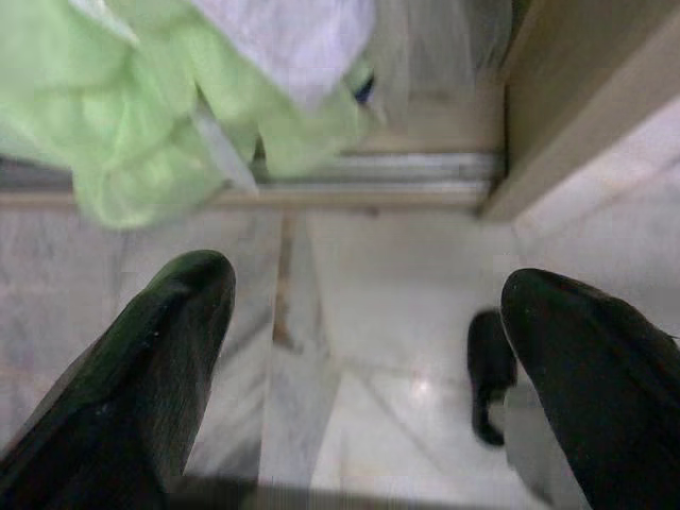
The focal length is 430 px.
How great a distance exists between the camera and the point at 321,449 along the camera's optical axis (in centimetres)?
65.1

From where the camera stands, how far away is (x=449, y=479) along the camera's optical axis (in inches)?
24.12

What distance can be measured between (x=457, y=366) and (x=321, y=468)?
0.834 ft

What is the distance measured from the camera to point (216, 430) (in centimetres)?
67.7

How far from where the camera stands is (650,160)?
24.21 inches

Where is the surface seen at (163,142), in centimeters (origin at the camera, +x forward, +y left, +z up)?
(39.4, 16.2, 10.3)

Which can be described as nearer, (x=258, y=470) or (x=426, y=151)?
(x=426, y=151)

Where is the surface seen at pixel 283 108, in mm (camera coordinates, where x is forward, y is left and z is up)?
(323, 43, 110)

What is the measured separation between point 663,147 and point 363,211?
44.0cm

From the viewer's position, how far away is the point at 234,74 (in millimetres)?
296

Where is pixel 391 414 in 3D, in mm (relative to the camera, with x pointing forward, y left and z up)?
(638, -75, -234)

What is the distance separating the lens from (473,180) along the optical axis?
555mm

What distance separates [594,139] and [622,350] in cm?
29.5

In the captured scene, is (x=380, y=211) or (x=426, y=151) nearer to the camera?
(x=426, y=151)

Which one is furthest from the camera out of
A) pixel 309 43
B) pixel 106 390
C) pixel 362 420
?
pixel 362 420

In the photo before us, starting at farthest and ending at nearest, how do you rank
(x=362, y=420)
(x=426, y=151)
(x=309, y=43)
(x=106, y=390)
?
(x=362, y=420)
(x=426, y=151)
(x=309, y=43)
(x=106, y=390)

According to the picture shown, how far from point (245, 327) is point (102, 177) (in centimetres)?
34.8

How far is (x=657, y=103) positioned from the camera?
238 millimetres

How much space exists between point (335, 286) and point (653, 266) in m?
0.454

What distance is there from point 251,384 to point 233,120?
0.452 metres

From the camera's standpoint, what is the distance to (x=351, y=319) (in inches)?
25.75

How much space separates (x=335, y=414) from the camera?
2.142 feet

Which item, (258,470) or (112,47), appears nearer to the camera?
(112,47)
